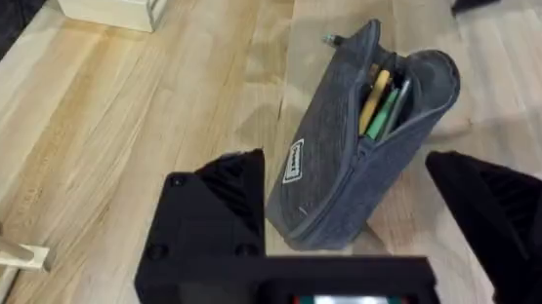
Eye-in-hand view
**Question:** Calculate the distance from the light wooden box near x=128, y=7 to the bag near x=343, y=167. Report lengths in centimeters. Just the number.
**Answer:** 31.3

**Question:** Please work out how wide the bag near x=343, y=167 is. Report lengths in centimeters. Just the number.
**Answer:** 9.3

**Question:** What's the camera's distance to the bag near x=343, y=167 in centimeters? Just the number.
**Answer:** 25.0

